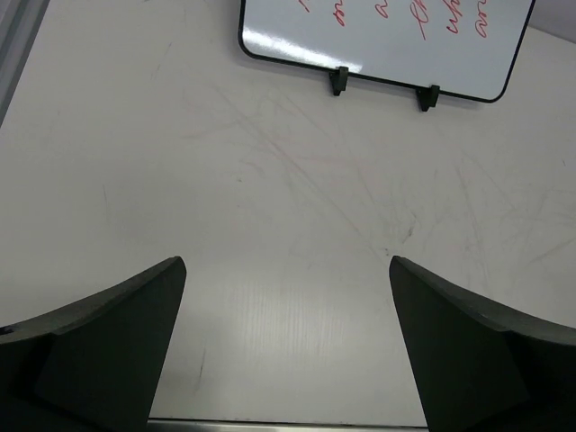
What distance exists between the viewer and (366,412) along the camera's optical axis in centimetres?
40.0

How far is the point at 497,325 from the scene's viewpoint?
0.256 ft

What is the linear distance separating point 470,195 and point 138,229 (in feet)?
1.499

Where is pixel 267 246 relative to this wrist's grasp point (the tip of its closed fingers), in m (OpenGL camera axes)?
(-0.024, -0.012, -0.266)

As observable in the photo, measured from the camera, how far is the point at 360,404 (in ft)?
1.313

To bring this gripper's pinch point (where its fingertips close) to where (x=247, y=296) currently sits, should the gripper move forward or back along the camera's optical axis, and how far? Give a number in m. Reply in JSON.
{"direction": "forward", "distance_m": 0.245}

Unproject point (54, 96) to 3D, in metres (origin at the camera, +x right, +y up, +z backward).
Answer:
(-0.262, 0.139, -0.388)

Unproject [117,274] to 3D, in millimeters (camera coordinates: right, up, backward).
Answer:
(-179, -55, -363)

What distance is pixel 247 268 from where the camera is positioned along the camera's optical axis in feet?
1.319

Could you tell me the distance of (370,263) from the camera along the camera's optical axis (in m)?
0.448

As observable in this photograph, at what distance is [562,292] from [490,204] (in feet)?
0.557

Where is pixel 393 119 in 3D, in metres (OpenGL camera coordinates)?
(0.152, 0.150, -0.516)

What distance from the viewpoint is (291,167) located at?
45.0 centimetres

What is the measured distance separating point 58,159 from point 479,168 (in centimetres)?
56.4

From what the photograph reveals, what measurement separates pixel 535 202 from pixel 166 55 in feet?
1.922

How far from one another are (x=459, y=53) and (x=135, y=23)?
441mm

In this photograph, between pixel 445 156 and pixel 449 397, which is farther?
pixel 445 156

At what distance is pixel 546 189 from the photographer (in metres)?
0.571

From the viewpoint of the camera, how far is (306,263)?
424 millimetres

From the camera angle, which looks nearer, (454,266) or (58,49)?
(58,49)

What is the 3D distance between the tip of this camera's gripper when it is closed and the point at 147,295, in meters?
0.059

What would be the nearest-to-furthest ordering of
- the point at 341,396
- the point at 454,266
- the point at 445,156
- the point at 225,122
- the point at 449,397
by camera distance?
the point at 449,397 < the point at 341,396 < the point at 225,122 < the point at 454,266 < the point at 445,156

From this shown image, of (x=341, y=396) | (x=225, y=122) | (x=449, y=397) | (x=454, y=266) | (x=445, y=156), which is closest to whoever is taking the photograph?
(x=449, y=397)

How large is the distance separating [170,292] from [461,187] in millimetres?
496

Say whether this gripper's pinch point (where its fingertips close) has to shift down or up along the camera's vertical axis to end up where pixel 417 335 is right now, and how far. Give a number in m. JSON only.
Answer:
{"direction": "down", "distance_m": 0.021}

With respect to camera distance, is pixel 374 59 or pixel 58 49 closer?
pixel 58 49

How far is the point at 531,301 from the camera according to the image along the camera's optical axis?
50.5 centimetres
